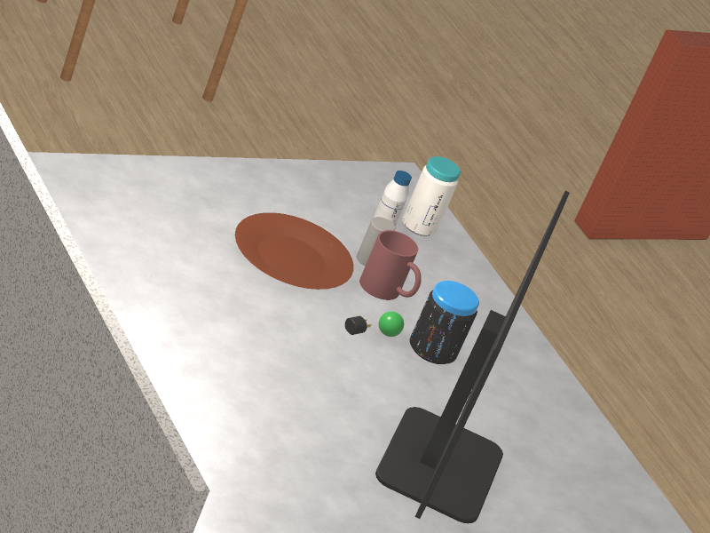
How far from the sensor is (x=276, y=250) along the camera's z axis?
3.52 metres

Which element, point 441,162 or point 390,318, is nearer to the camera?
point 390,318

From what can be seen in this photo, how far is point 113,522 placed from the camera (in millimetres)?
2678

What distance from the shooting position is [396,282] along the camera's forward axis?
350.3cm

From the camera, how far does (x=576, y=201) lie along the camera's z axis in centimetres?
551.8

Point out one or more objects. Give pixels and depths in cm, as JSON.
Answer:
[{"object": "monitor", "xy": [432, 433], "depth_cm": 323.6}, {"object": "jar", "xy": [431, 196], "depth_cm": 367.8}]

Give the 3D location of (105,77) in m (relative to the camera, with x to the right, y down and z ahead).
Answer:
(-0.633, -0.478, 5.207)

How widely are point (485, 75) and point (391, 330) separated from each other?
2643mm

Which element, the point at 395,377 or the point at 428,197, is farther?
the point at 428,197

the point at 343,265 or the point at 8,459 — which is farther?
the point at 343,265

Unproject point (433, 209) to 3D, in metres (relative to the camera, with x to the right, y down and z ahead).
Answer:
(0.141, -0.103, 3.692)

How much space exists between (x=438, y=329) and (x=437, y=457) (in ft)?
0.95

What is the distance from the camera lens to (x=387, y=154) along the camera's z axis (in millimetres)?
5378

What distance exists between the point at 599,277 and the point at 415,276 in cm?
182.9

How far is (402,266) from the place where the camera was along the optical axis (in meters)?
3.48

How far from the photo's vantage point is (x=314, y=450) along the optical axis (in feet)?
10.23

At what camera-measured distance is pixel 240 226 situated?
3516 mm

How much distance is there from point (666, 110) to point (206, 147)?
1162 millimetres
